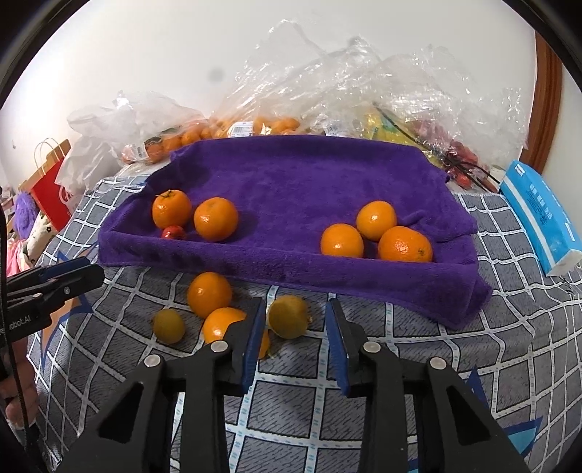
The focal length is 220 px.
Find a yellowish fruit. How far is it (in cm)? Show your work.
Location: (288, 317)
Endpoints: (288, 294), (288, 339)
Size in the image = 339 - 294 = 45 px
Actual size ≈ 2.8 cm
Distance = focal length × actual size / size in the image = 220 × 2.8 / 45 = 13.7 cm
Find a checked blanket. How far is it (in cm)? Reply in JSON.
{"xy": [418, 349], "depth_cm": 11.4}
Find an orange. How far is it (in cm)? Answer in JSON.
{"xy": [220, 322], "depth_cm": 12.1}
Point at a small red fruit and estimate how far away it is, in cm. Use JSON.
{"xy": [174, 233], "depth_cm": 17.8}
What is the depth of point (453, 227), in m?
0.154
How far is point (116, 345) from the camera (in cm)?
12.4
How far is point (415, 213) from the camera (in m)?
0.196
